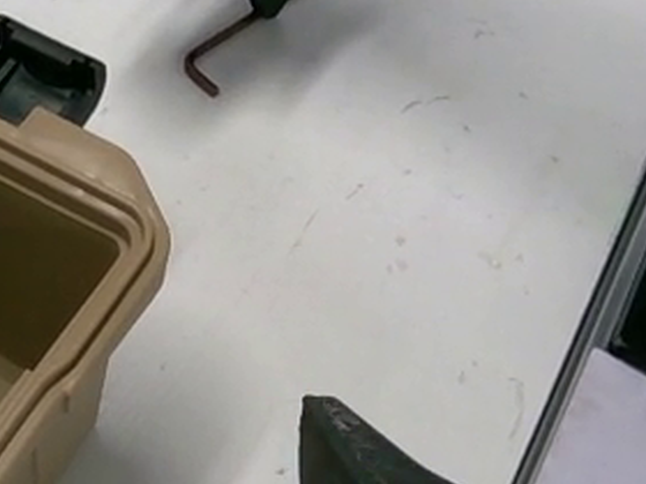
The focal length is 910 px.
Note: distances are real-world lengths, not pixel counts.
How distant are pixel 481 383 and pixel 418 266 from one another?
0.246 ft

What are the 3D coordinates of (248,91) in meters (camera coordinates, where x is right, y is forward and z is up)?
(-0.048, 0.570, 0.093)

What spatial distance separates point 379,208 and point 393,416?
0.424 ft

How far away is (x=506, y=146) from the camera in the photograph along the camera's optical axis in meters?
0.59

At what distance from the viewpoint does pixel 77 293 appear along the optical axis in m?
0.34

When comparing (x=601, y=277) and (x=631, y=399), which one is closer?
(x=631, y=399)

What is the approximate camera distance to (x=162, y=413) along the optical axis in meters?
0.44

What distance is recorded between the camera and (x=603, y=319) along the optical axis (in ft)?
1.75

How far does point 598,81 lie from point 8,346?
42.6 centimetres

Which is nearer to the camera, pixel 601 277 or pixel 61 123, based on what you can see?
pixel 61 123

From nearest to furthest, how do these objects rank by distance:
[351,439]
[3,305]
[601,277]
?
[351,439]
[3,305]
[601,277]

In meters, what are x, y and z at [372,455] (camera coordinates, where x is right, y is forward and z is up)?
(0.006, 0.114, -0.027)

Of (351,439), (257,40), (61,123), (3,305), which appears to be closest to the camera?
(351,439)

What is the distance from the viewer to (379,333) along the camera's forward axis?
0.50m

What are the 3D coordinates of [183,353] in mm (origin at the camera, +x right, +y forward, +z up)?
(-72, 464, -58)

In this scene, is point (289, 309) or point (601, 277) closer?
point (289, 309)

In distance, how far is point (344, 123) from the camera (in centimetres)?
57.3

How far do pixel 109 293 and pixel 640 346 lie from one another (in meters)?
0.34

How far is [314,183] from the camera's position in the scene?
543 millimetres

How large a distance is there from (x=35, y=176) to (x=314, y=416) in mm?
200

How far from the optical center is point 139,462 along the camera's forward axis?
42.7cm

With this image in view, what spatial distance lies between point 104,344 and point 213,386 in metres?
0.19

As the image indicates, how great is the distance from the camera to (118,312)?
0.914ft
